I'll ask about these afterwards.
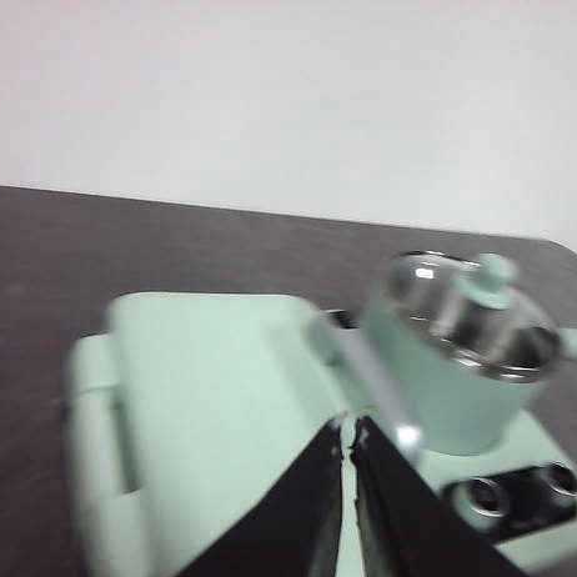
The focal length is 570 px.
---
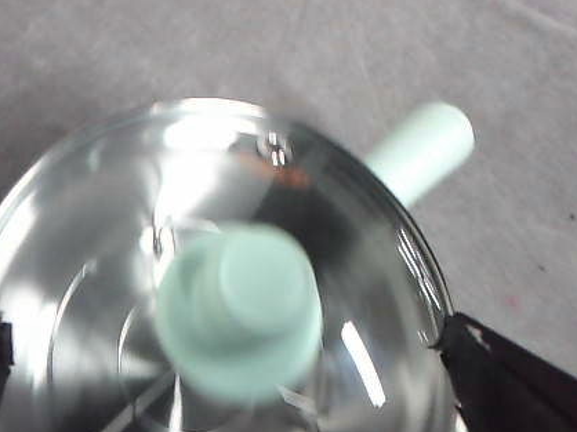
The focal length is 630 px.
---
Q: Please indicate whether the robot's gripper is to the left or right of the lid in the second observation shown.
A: right
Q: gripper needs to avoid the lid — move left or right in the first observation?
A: left
